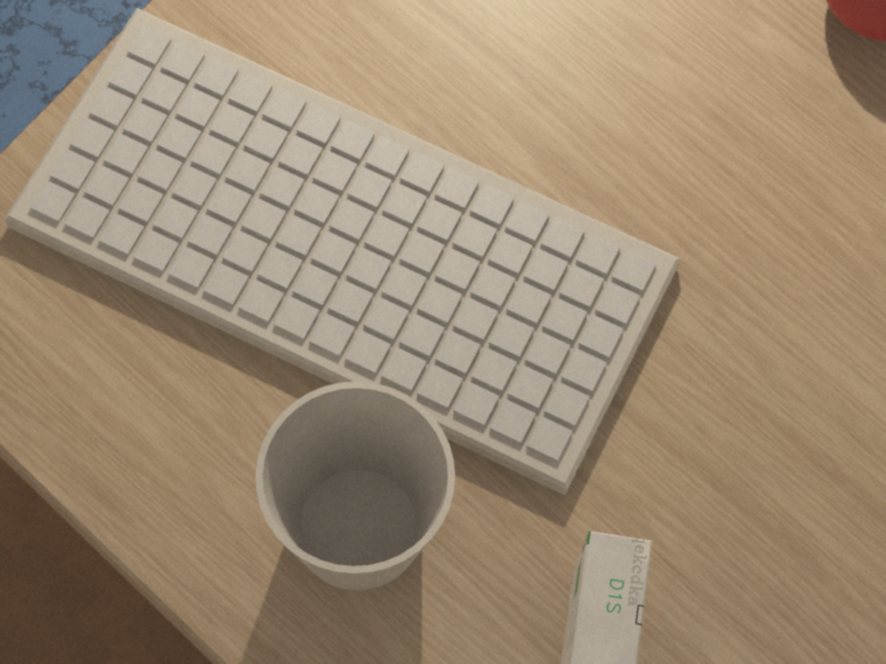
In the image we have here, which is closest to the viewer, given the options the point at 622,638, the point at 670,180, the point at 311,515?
the point at 622,638

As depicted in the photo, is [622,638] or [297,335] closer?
[622,638]

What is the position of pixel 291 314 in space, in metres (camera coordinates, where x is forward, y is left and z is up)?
(0.982, 0.072, 0.008)

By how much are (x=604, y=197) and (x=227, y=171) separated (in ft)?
0.61

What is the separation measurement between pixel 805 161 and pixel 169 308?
32.4 centimetres

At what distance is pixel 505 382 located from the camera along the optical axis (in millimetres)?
972

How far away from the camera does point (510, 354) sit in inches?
38.60

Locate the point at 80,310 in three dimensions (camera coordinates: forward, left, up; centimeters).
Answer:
(99.8, 17.5, 1.0)

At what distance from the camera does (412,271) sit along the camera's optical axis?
991mm

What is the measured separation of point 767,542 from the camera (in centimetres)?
96.6

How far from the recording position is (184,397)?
984mm

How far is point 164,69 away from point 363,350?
17.9 centimetres

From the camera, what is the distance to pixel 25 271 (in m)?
1.00

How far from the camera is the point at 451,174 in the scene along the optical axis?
3.310ft

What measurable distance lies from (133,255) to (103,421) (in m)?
0.08

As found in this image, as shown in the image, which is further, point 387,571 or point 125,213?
point 125,213

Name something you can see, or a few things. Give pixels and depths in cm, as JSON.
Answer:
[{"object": "cup", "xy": [355, 482], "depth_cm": 96.7}]

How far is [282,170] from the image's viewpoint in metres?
1.01
